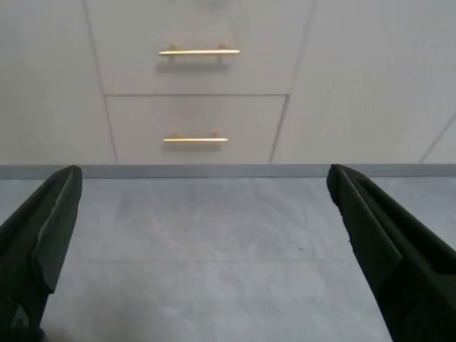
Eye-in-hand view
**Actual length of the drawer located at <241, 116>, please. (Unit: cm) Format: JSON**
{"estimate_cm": 40.8}

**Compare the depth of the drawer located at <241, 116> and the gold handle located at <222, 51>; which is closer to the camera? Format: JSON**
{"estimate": "gold handle"}

